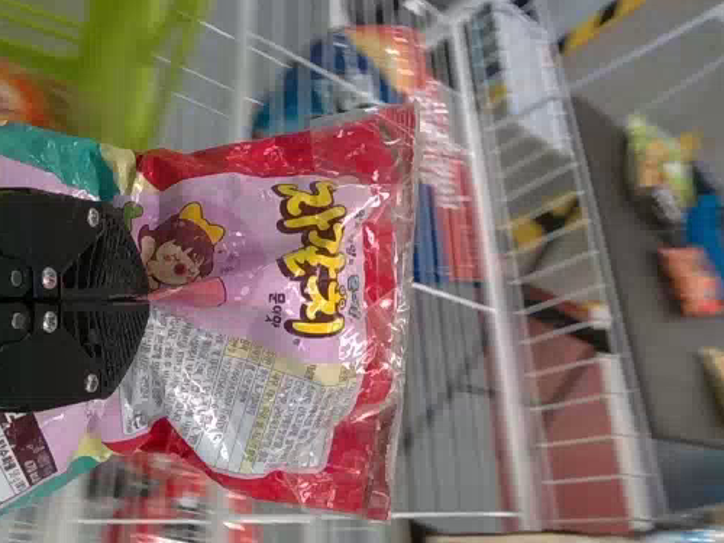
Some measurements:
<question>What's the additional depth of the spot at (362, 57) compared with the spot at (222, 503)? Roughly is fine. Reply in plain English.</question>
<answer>Approximately 1 ft.</answer>
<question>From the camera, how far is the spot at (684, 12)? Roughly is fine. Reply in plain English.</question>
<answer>It's about 6 ft away.</answer>
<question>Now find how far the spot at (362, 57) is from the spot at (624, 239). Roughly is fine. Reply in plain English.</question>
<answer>3 ft or so.</answer>
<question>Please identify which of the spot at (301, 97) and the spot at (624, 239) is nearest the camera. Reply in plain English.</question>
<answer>That's the spot at (301, 97).</answer>
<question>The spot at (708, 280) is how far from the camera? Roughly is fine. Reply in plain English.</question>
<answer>Roughly 4 ft from the viewpoint.</answer>
